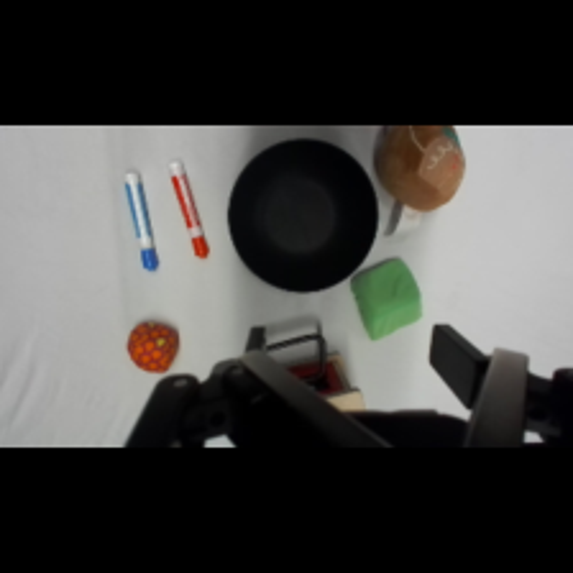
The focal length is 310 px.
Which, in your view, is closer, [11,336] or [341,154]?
[341,154]

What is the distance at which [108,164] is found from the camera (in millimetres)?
392

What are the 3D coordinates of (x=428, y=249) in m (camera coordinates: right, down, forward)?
(0.204, -0.059, 0.447)

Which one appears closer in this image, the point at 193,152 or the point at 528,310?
the point at 193,152

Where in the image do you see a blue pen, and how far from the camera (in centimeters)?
[141,221], 39.7 centimeters

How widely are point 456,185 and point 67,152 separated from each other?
0.474 meters

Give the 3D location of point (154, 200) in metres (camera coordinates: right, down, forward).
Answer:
(-0.174, -0.118, 0.406)

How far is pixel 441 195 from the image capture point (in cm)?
36.1

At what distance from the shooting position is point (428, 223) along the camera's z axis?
0.439 meters

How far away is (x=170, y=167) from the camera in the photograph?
386mm

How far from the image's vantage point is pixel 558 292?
1.571 feet

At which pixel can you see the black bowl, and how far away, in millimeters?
(305, 213), 419 millimeters

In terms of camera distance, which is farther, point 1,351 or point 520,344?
point 520,344

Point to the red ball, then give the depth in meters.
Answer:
(152, 346), 0.396 meters

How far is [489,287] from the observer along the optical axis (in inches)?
18.44

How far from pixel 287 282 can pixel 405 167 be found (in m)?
0.190

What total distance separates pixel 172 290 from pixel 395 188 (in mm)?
322

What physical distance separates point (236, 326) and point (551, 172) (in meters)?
0.497

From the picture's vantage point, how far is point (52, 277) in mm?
418

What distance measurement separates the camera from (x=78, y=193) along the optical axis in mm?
397
